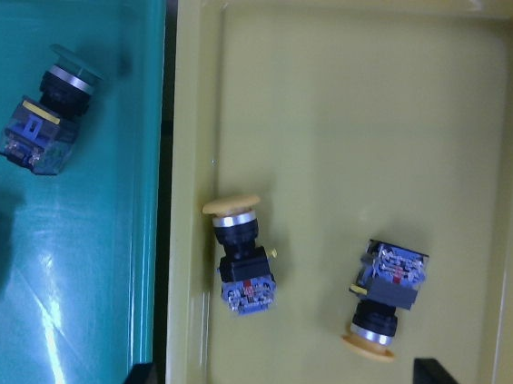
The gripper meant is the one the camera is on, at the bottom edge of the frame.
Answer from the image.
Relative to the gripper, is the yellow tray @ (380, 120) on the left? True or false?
false
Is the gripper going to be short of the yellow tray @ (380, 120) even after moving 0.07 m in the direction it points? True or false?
true
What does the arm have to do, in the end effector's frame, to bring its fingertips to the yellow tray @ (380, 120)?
right 0.079 m, up 0.110 m, forward 0.148 m
